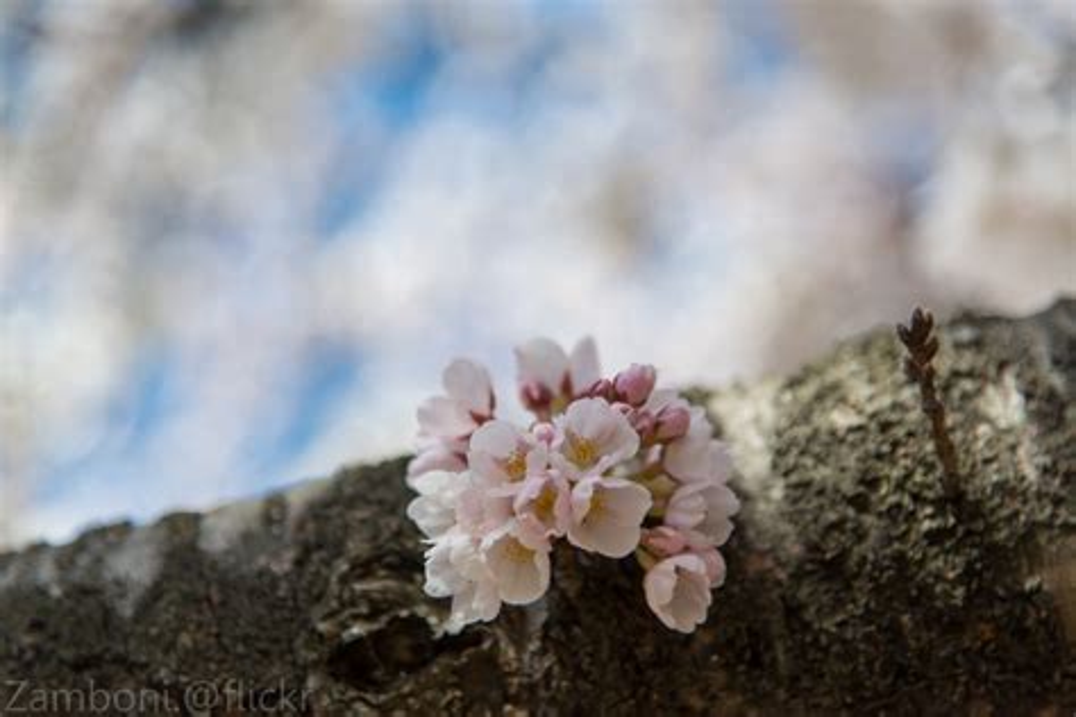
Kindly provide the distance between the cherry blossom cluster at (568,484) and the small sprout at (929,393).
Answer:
Approximately 4.4 inches.
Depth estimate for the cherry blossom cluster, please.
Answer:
21.4 inches.
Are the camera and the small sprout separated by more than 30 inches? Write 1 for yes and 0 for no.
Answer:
0
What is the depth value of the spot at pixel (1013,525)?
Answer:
Its depth is about 22.6 inches.
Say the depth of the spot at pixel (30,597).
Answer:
Roughly 24.6 inches from the viewpoint.
